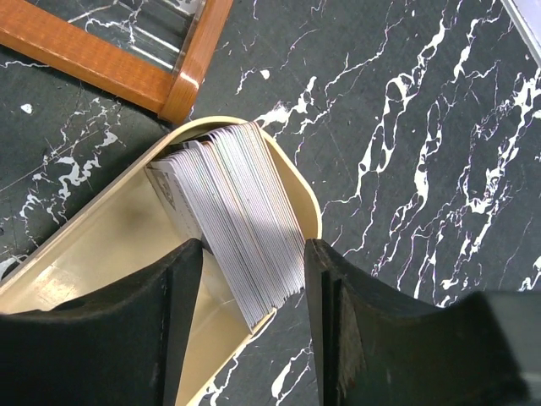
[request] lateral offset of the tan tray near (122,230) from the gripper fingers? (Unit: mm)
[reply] 71 mm left
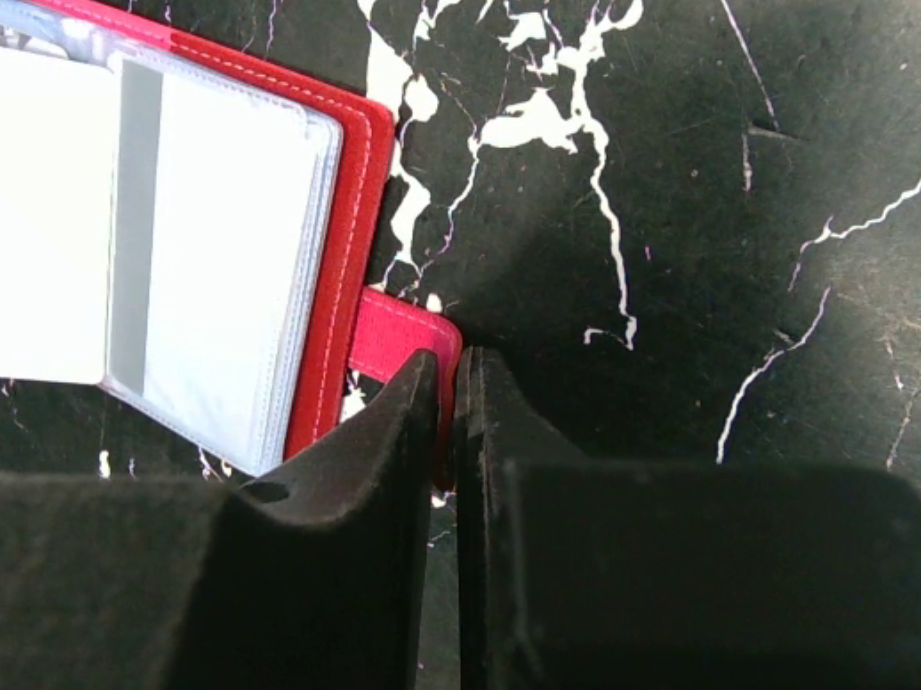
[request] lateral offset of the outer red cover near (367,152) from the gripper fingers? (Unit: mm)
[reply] 16 mm left
